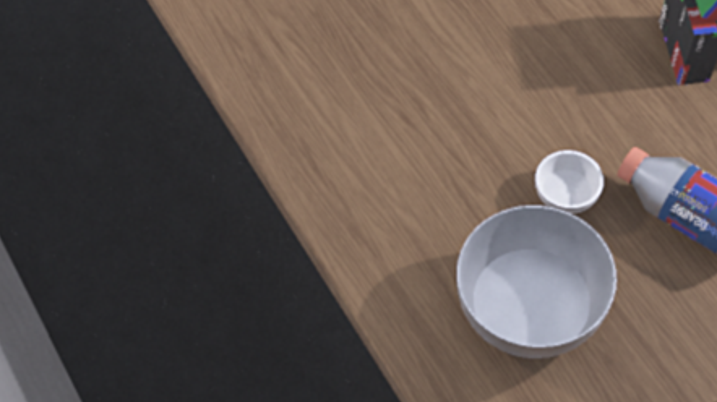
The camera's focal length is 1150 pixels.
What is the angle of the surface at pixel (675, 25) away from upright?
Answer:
about 0°
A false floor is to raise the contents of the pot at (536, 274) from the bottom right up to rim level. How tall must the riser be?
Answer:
about 5 centimetres
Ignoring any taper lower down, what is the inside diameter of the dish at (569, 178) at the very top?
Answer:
about 5 centimetres
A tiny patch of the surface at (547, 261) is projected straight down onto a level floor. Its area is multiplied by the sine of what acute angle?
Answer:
about 89°
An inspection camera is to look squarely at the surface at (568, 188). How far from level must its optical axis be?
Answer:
about 90°
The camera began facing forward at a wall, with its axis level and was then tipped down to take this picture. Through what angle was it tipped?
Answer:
about 59°
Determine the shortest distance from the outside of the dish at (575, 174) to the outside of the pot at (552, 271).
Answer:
about 2 centimetres
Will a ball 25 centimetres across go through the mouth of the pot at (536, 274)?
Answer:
no
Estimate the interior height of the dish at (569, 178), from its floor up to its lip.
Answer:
about 2 centimetres
